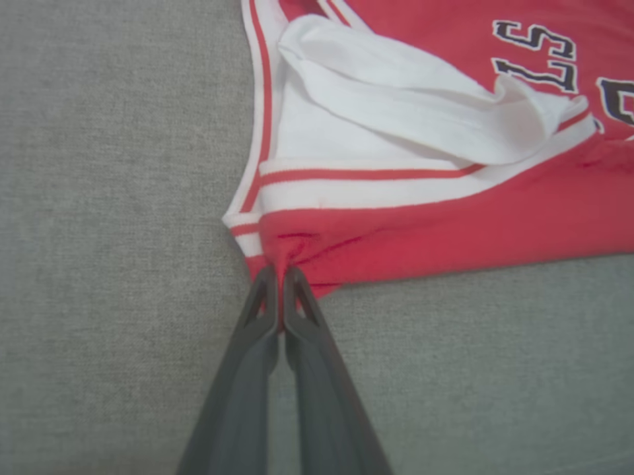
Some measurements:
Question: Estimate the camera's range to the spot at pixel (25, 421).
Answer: 3.5 inches.

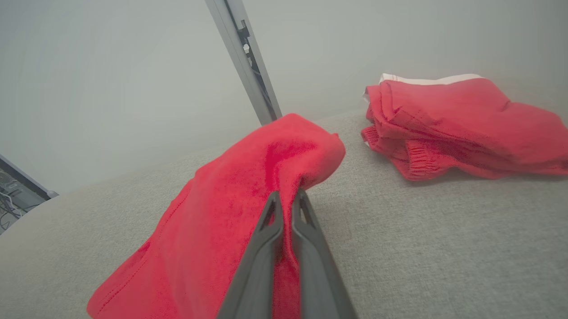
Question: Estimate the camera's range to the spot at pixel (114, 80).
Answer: 23.6 inches.

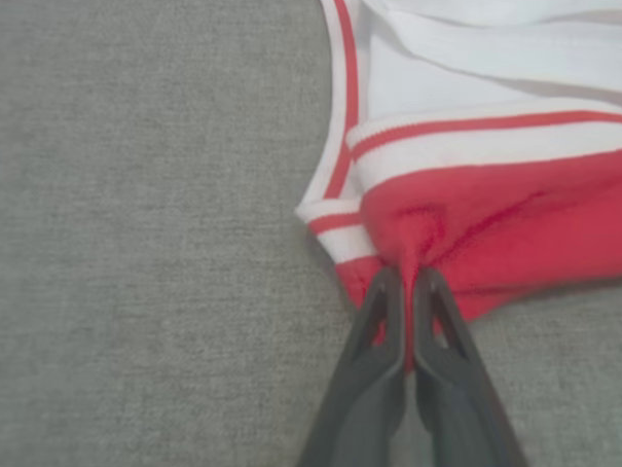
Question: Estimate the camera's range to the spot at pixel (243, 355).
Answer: 4.6 inches.

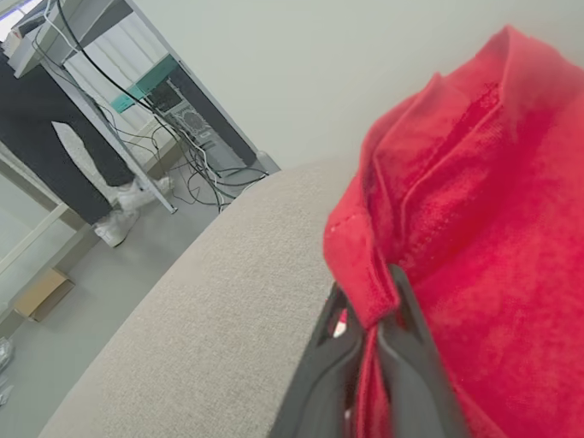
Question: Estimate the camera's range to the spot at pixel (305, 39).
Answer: 28.2 inches.

